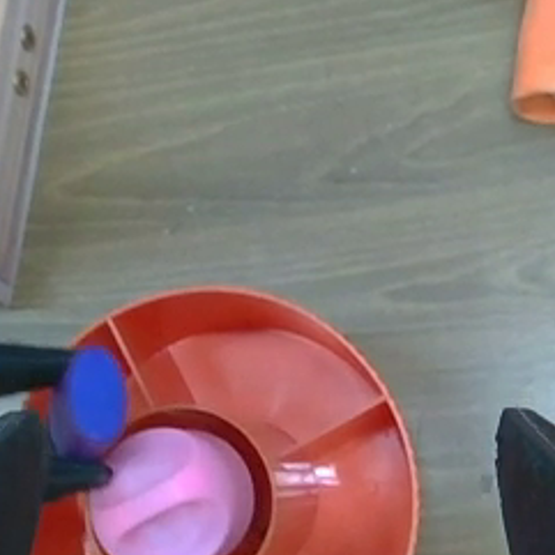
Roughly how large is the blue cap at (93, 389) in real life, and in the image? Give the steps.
Physical span ~ 2.9 cm
Edge pixels: (82, 457), (100, 348)
Span in pixels = sqrt((100 - 82)**2 + (457 - 348)**2) = 110 px
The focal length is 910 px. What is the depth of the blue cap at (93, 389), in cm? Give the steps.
Depth = focal length * physical span / span in pixels = 910 * 2.9 / 110 = 24.0 cm
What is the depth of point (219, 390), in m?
0.384
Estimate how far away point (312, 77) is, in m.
0.434
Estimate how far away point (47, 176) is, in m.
0.455
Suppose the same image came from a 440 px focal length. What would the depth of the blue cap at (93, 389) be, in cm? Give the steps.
Depth = focal length * physical span / span in pixels = 440 * 2.9 / 110 = 11.6 cm
